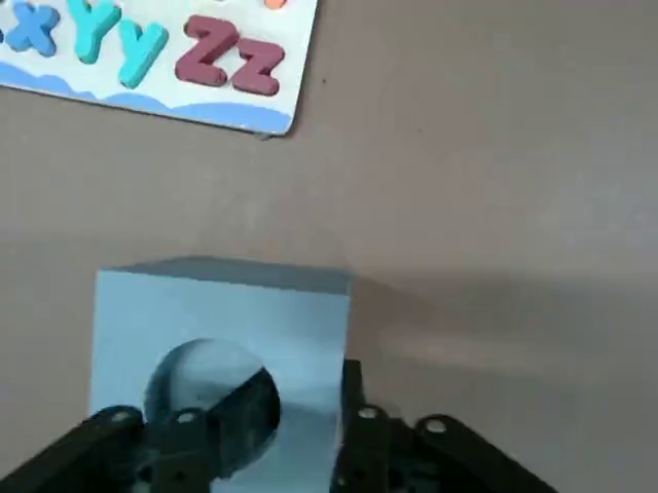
The camera is separated from the point at 552,359 by 8.2 inches.
From the viewpoint of this photo, the point at 612,108 is 8.0 inches away.
Relative to the camera, the point at 155,16 sits at a depth of 8.3 inches.
Measured from the camera, the point at 343,242 is 8.4 inches away.
The point at 116,305 appears at a camera distance of 5.4 inches.
From the look of it, the point at 374,50 is 8.2 inches from the camera.
